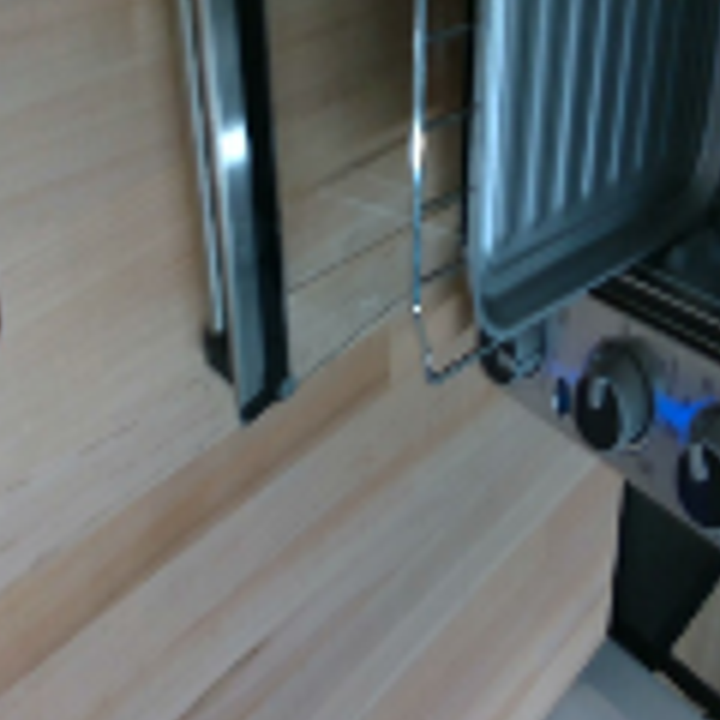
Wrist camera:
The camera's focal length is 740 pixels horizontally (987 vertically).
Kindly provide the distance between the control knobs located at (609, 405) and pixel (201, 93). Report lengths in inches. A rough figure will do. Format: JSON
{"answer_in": 9}
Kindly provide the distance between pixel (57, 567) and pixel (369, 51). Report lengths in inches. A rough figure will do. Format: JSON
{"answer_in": 9}
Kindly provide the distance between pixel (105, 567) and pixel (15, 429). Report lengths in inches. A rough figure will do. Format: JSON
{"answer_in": 3}
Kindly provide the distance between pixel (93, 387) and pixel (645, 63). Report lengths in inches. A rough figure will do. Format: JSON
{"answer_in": 11}
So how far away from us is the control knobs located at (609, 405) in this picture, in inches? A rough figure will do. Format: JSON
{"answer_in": 15}
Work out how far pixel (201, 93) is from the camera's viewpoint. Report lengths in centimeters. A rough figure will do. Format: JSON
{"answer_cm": 30}
